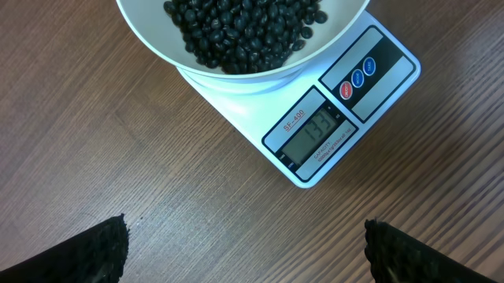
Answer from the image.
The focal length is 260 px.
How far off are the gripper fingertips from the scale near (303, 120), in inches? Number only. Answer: 5.7
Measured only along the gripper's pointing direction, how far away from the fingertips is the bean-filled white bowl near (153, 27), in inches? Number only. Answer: 5.0
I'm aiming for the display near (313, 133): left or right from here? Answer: right
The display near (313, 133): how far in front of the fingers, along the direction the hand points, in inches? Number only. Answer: 5.2
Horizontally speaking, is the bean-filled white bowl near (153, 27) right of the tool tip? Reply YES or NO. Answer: NO
